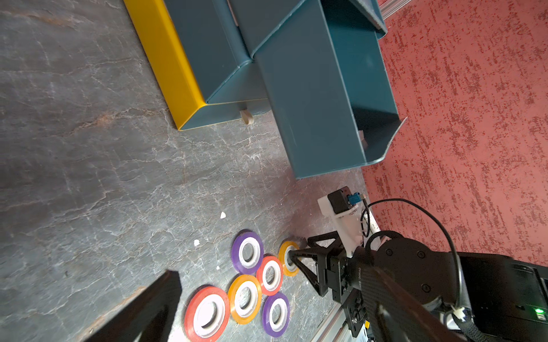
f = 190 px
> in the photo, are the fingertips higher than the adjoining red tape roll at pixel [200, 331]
yes
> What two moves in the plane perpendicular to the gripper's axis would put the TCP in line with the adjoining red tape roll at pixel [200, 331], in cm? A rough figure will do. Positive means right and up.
(-8, -16)
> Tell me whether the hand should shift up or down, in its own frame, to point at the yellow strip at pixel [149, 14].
up
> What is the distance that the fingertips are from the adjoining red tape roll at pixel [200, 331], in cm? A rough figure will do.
19
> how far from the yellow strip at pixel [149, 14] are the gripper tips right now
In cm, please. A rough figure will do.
28
